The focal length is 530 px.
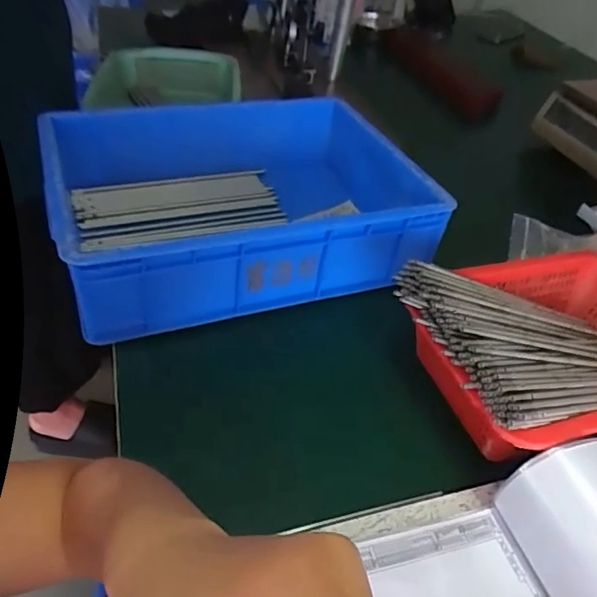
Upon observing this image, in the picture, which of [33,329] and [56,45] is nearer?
[56,45]

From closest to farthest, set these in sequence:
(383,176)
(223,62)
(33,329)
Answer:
(383,176), (223,62), (33,329)

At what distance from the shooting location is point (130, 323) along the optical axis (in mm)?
487

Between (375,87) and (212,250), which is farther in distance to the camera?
(375,87)

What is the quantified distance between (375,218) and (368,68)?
61.8 centimetres

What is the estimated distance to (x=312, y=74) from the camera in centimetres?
90.4

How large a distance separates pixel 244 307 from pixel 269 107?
0.293 meters

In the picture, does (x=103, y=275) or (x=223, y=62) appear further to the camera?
(x=223, y=62)

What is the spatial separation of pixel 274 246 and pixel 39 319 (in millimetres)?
604

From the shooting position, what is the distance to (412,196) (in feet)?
2.060

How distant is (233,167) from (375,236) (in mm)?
248

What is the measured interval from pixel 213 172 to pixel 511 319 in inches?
16.57

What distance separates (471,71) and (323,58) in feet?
0.960

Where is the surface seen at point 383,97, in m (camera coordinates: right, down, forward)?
(0.162, -0.386, 1.006)

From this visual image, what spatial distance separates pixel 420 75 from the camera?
1.022m

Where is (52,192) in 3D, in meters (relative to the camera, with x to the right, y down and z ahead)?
(-0.222, -0.095, 0.473)

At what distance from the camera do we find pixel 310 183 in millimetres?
740

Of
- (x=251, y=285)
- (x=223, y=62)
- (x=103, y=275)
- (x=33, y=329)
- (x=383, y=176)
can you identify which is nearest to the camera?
(x=103, y=275)

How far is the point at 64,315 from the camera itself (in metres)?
0.922

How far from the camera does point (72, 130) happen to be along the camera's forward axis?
596mm

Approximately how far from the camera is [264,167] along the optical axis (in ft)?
2.354

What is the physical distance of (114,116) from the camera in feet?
1.987

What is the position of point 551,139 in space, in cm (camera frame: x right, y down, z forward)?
(43.6, -27.5, 90.6)
